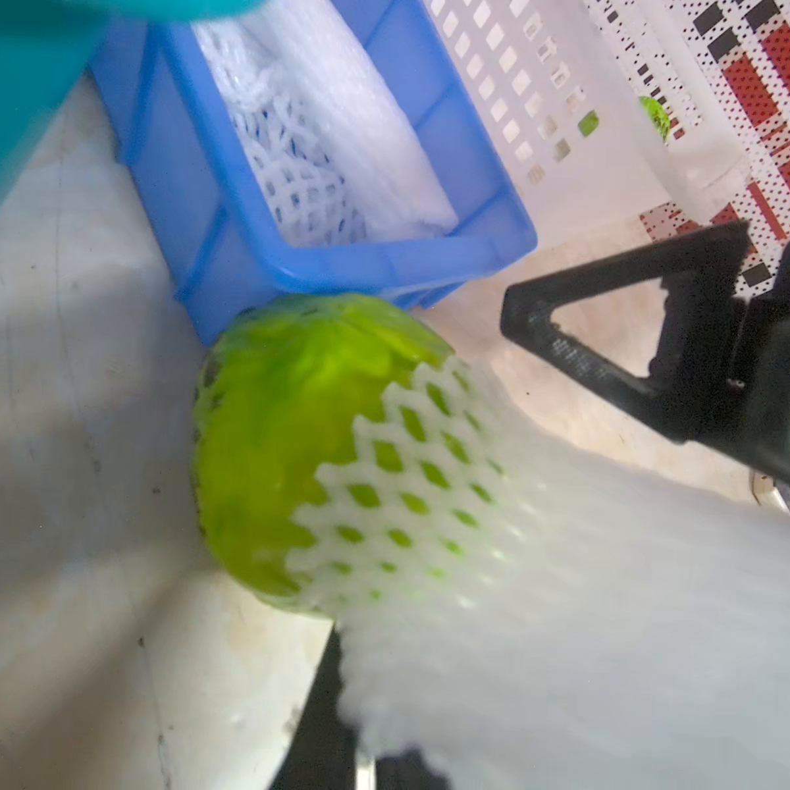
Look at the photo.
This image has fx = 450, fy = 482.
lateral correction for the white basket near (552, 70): Right
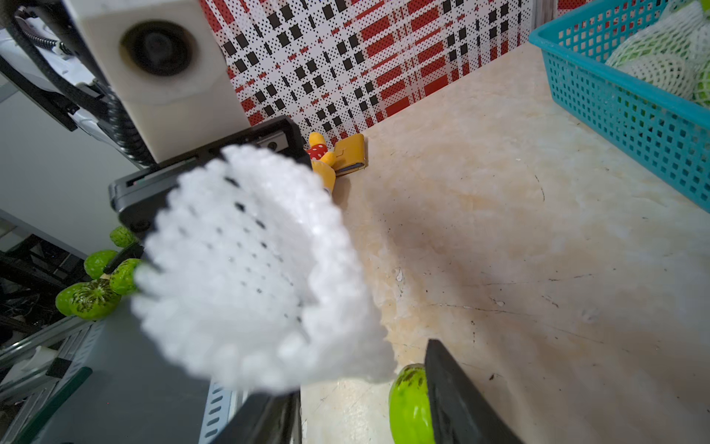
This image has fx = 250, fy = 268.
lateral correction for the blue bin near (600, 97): Right
